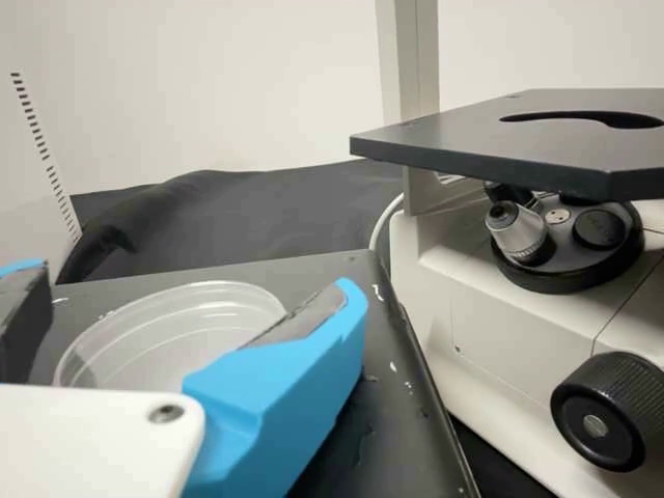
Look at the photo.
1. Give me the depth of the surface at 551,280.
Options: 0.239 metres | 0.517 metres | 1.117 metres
0.239 metres
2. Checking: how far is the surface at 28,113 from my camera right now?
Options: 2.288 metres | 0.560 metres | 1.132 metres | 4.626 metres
0.560 metres
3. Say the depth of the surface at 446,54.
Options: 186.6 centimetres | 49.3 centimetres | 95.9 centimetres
95.9 centimetres
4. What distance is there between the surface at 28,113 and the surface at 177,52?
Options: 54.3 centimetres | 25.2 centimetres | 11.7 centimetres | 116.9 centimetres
54.3 centimetres
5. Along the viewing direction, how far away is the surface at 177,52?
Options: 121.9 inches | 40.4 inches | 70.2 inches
40.4 inches
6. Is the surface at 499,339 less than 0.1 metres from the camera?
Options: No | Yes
No
